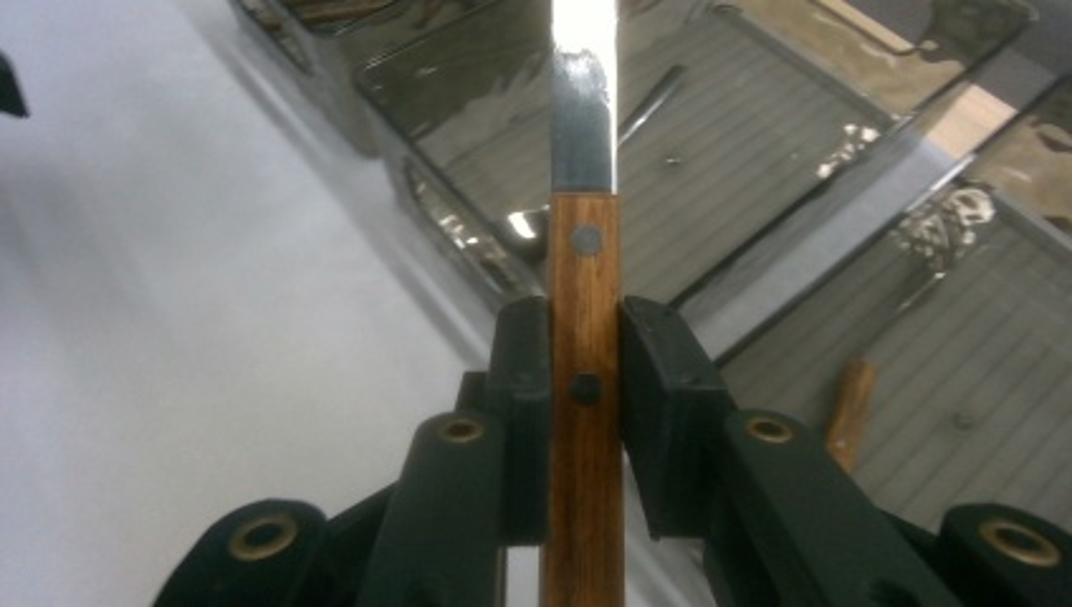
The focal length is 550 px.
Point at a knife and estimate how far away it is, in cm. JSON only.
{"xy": [582, 332], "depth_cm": 8.6}
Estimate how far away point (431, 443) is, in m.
0.063
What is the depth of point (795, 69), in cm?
33.1
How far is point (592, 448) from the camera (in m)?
0.085
